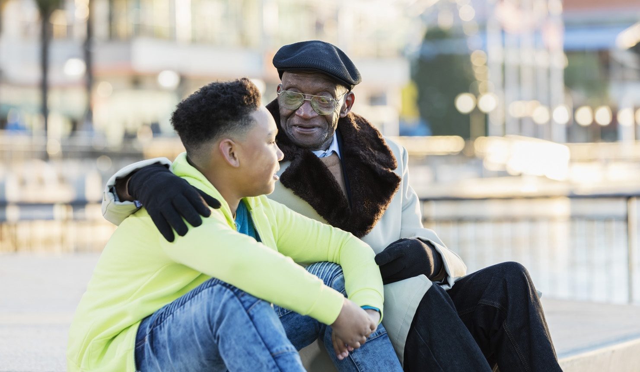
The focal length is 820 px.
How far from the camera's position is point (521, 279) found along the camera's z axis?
121 inches

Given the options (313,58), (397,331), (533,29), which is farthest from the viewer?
(533,29)

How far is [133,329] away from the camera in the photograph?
254cm

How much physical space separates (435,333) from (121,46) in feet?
98.0

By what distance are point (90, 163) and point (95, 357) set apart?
712 inches

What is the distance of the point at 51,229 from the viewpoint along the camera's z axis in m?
11.0

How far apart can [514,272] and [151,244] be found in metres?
1.36

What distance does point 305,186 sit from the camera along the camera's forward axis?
347cm

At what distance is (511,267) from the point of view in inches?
122

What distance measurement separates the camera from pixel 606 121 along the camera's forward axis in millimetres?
66375

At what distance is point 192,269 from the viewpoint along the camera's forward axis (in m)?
2.67

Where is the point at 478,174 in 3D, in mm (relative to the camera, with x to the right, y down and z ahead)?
(5200, -361, 27016)

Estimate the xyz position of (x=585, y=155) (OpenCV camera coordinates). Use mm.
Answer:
(9797, -1141, 30422)

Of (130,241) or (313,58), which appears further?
(313,58)

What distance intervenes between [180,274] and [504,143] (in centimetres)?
3096

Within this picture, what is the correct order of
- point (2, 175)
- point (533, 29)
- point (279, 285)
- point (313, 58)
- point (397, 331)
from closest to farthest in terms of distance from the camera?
point (279, 285), point (397, 331), point (313, 58), point (2, 175), point (533, 29)

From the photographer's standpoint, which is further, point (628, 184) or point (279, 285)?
point (628, 184)

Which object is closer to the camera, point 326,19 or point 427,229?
point 427,229

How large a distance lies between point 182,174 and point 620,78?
6936 cm

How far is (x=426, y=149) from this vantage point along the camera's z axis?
2848 cm

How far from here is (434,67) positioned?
5300cm

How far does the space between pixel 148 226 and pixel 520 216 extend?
1263 centimetres

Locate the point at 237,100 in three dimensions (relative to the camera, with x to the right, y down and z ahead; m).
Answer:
(-0.27, -0.27, 2.64)
